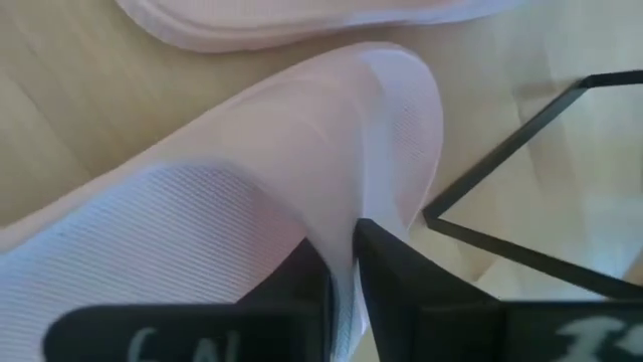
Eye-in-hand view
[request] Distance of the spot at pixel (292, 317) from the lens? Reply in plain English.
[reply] I'd say 3.4 cm.
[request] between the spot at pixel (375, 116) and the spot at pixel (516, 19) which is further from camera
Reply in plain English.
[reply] My answer is the spot at pixel (516, 19).
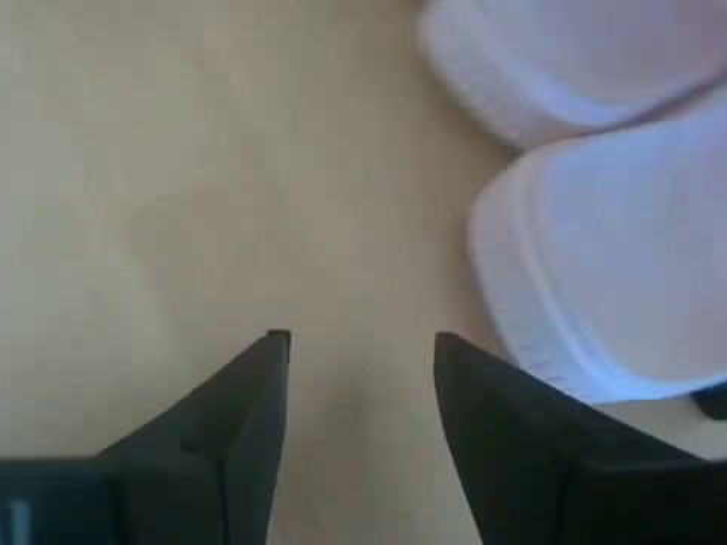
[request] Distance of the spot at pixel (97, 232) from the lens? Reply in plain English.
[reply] I'd say 12.1 cm.
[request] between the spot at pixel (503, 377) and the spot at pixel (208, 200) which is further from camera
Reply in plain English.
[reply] My answer is the spot at pixel (208, 200).
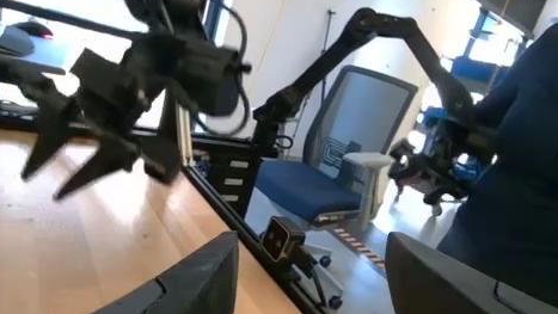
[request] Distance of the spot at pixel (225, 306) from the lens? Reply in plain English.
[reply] I'd say 8.4 cm.
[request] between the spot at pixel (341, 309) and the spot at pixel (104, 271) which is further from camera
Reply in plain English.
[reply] My answer is the spot at pixel (341, 309).
